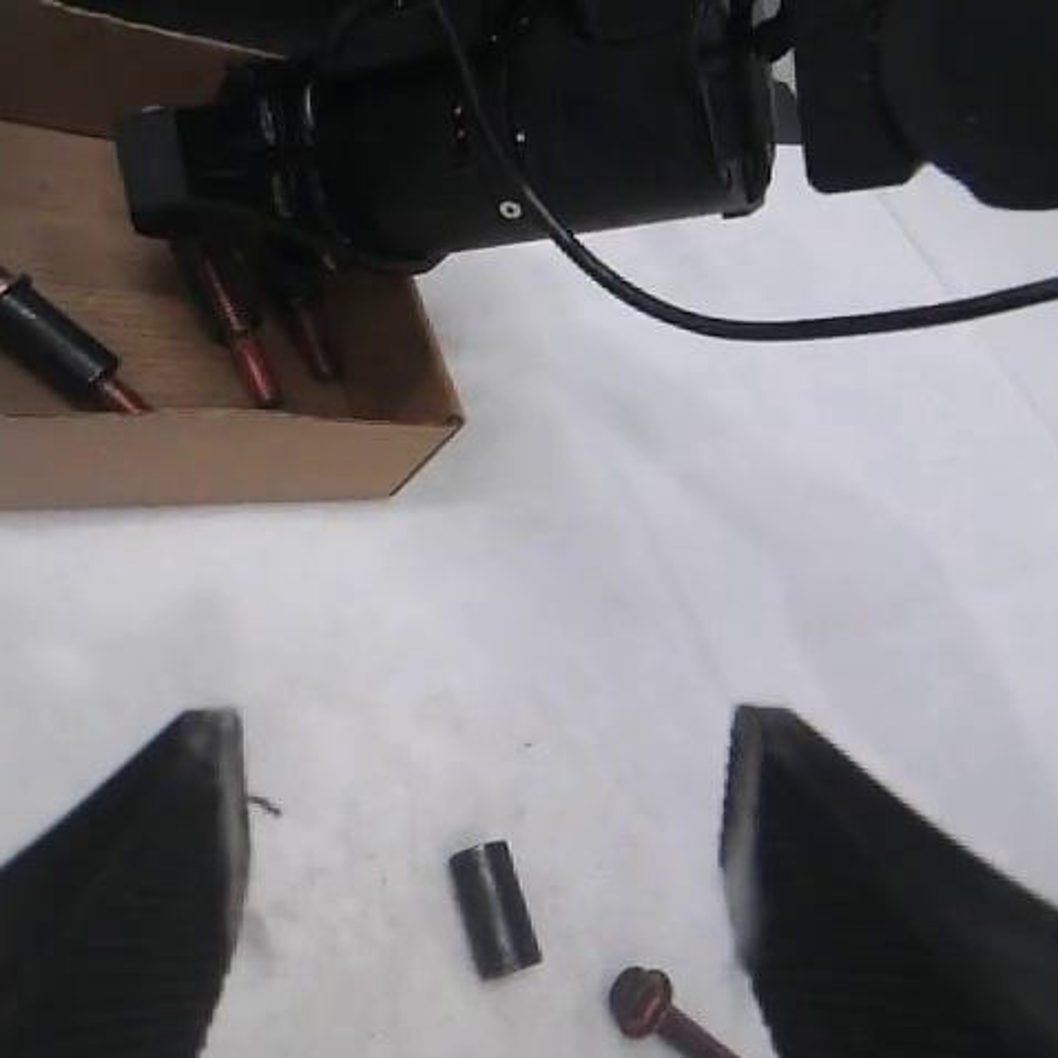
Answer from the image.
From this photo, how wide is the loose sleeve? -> approx. 1.8 centimetres
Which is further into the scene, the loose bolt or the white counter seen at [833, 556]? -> the white counter
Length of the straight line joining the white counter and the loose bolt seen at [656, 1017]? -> approx. 23.4 centimetres
